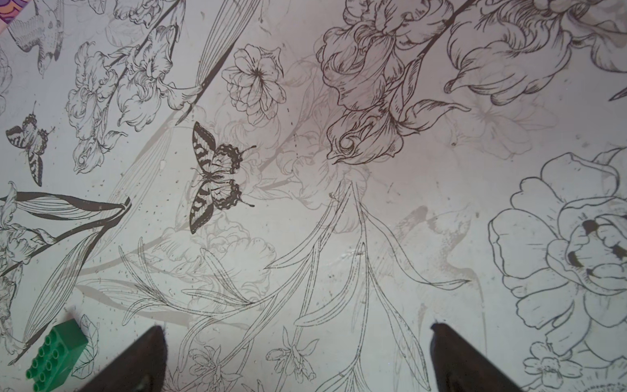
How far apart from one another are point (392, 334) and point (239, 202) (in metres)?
0.145

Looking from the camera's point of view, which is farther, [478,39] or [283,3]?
[283,3]

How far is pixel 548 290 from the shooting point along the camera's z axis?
0.166m

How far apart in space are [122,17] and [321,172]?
25.9cm

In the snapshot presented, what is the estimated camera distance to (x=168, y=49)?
243mm

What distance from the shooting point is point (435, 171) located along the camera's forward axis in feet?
0.596

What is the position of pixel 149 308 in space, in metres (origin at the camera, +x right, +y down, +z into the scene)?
(-0.156, 0.099, 0.251)

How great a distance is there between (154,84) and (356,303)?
25.5 centimetres

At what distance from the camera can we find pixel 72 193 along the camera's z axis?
0.923 feet

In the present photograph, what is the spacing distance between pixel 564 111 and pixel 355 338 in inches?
7.21

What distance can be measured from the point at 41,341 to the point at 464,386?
430 mm

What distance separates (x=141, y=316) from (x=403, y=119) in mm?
282

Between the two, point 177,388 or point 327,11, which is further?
point 177,388

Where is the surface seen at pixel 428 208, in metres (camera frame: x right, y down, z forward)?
(0.075, 0.007, 0.183)

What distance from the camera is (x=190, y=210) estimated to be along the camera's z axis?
0.778 ft

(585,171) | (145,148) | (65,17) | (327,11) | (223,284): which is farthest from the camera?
(65,17)

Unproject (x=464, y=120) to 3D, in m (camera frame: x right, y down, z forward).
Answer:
(0.095, -0.045, 0.177)

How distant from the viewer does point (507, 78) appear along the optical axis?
0.170 meters

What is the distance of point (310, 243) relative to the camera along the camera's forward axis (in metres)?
0.206

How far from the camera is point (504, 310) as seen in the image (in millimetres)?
172

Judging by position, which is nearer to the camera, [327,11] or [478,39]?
[478,39]

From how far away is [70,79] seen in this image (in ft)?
0.926

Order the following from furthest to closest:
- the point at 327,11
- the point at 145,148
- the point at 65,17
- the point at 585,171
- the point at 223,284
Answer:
the point at 65,17 > the point at 145,148 > the point at 223,284 > the point at 327,11 > the point at 585,171
